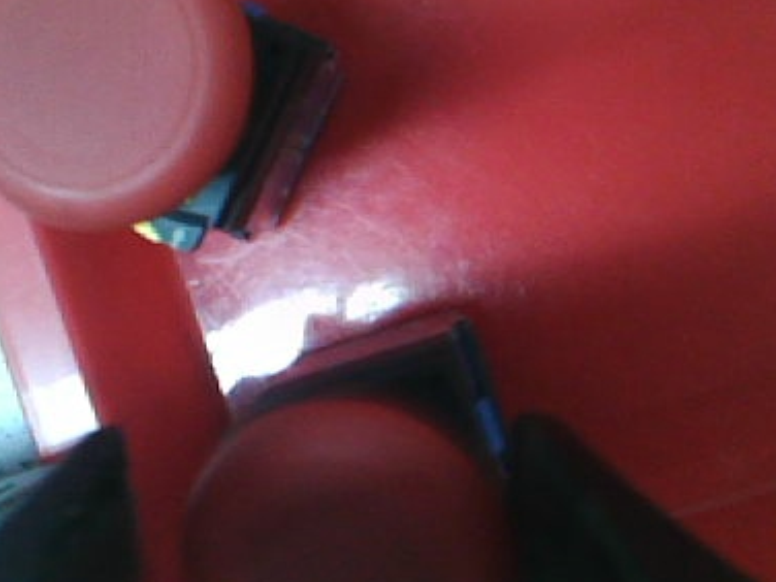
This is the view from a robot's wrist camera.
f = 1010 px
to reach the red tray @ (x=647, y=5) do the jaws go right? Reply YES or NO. YES
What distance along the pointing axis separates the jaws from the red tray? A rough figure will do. Roughly 88 mm ahead of the tips.
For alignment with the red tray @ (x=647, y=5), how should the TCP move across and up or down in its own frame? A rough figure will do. Go 56 mm to the right and 43 mm up.
